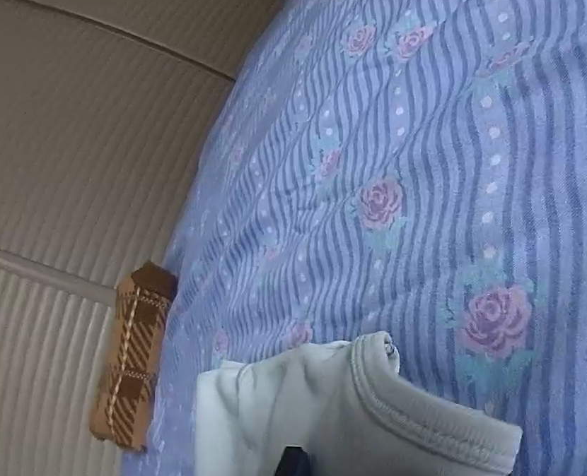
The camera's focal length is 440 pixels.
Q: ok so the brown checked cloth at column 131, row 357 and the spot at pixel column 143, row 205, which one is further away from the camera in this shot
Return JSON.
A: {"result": "spot at pixel column 143, row 205"}
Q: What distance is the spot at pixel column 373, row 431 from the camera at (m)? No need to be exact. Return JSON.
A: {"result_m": 0.08}
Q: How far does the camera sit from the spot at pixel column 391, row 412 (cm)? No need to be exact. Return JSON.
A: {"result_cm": 8}
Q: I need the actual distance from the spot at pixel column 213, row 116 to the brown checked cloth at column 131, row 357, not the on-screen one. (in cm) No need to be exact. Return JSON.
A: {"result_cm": 119}
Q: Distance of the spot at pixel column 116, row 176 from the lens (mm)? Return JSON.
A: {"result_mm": 1308}
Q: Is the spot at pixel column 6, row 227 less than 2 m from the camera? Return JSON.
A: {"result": true}
